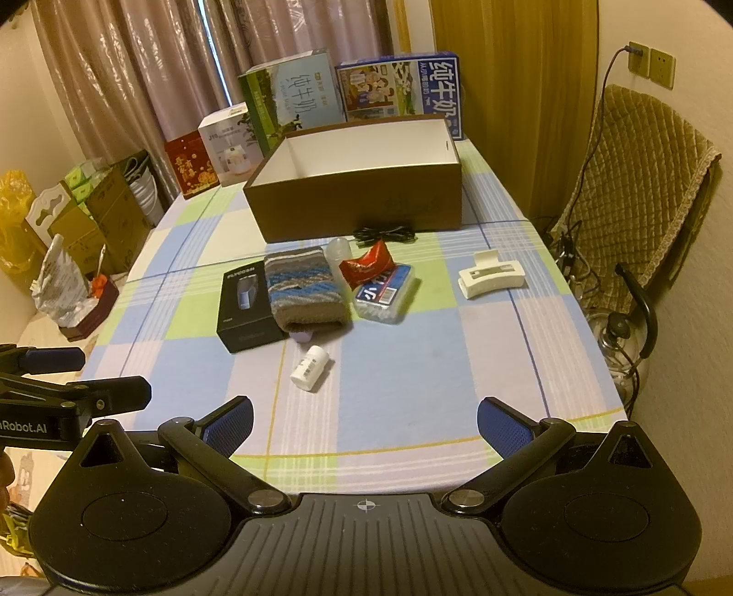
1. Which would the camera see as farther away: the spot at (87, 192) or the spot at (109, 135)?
The spot at (109, 135).
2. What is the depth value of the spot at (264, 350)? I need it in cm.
43.6 centimetres.
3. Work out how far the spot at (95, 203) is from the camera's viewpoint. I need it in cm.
100.8 centimetres.
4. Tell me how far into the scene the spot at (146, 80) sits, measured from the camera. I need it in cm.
114.3 centimetres.
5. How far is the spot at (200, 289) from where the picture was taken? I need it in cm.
54.5 centimetres.
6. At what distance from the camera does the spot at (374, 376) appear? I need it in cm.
38.5 centimetres.
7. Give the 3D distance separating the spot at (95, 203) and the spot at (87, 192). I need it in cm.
22.2 centimetres.
